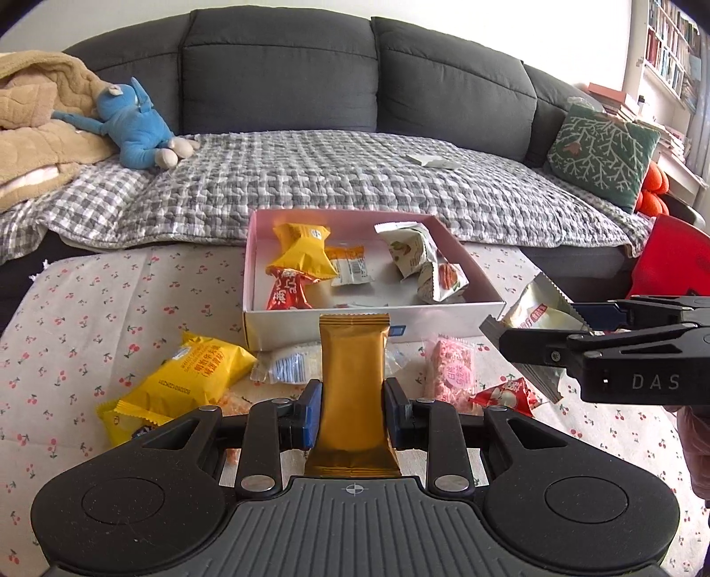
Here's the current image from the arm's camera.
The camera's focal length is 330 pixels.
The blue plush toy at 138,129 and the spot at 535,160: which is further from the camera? the spot at 535,160
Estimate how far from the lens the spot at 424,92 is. about 0.819 meters
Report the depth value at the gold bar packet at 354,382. about 0.129 meters
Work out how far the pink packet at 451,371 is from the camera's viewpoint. about 0.255 meters
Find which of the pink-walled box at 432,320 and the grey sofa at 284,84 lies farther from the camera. the grey sofa
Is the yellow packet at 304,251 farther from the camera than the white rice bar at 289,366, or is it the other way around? the yellow packet
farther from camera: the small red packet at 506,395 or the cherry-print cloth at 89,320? the cherry-print cloth
